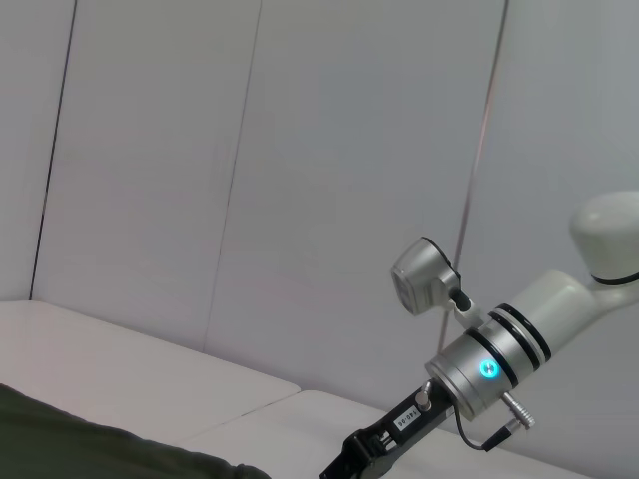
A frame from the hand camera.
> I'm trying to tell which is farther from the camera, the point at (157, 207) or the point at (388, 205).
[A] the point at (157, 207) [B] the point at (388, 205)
[A] the point at (157, 207)
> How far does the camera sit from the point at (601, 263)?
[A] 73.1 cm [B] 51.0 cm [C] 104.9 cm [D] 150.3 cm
[B] 51.0 cm
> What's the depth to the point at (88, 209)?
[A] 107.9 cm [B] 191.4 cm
[A] 107.9 cm
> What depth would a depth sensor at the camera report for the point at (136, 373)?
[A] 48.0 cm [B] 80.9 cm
[B] 80.9 cm
